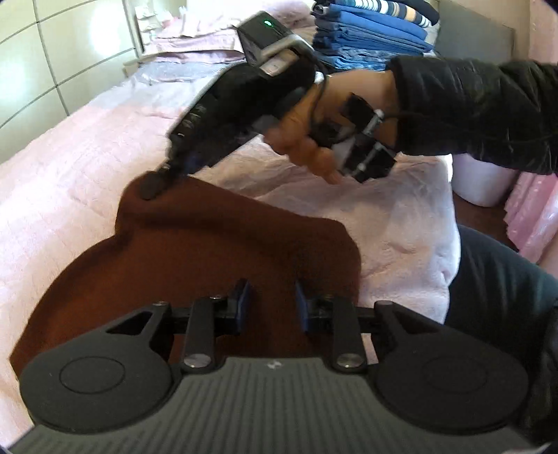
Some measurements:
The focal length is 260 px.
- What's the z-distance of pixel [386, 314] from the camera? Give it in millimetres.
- 82 millimetres
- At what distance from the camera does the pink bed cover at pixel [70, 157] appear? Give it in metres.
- 0.524 metres
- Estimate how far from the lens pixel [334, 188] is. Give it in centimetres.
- 27.2 centimetres
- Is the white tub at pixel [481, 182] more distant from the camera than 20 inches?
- yep
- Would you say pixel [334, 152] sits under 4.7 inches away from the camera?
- nope
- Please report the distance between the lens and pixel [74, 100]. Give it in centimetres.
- 139.7 centimetres
